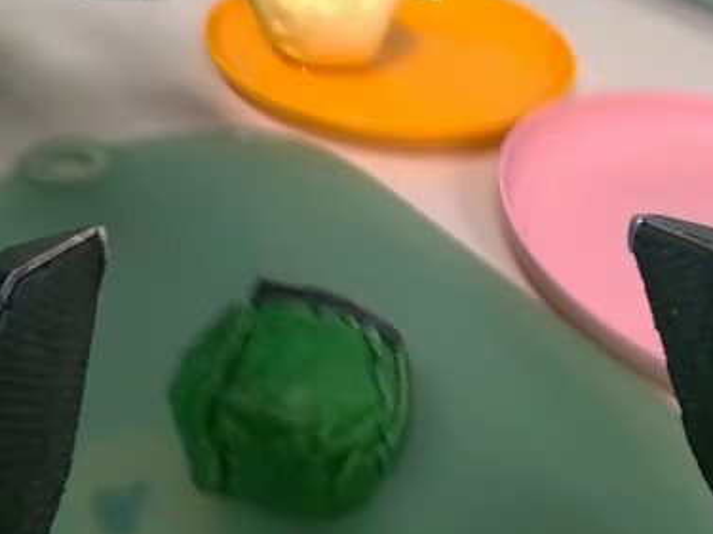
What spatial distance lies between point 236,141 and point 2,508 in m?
0.283

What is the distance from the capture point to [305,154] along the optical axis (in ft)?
1.094

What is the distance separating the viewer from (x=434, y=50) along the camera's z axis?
433 millimetres

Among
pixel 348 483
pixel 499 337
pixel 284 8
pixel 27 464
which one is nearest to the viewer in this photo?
pixel 27 464

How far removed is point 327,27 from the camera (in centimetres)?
35.6

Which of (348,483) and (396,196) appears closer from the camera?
(348,483)

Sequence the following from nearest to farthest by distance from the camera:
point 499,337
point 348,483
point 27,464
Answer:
point 27,464
point 348,483
point 499,337

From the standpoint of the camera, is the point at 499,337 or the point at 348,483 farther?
the point at 499,337

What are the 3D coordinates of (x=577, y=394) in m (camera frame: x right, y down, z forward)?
(0.067, 0.038, 0.242)

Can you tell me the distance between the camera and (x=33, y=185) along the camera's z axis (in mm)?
292

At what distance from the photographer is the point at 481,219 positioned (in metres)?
0.309

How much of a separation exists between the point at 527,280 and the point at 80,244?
214mm

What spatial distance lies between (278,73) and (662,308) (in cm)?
31.0

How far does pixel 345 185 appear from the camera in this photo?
0.318m

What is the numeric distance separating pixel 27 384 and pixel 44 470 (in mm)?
11

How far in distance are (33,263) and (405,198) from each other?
244mm

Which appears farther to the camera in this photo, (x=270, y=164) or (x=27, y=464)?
(x=270, y=164)

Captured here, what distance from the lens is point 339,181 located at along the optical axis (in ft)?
1.050

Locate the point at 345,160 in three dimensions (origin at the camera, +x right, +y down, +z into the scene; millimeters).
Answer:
(-5, -47, 332)

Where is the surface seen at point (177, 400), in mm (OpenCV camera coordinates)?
(-43, 32, 182)

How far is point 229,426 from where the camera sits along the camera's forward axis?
173 millimetres

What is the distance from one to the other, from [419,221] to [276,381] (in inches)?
5.65

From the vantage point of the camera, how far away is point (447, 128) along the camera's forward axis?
1.121 ft
